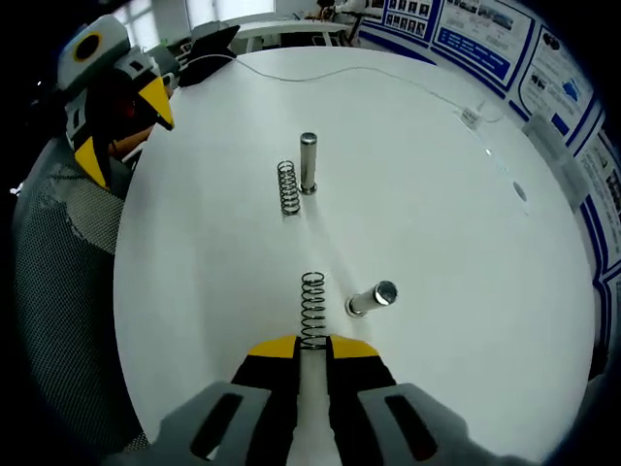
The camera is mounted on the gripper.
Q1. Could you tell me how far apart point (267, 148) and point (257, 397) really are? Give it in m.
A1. About 0.215 m.

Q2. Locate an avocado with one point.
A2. No avocado in view, so I can't say.

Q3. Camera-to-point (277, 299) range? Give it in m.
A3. Point (277, 299) sits about 0.139 m away.

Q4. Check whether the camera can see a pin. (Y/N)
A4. Y

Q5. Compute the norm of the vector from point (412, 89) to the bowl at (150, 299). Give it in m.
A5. I'd need a view that shows the bowl, and this one doesn't.

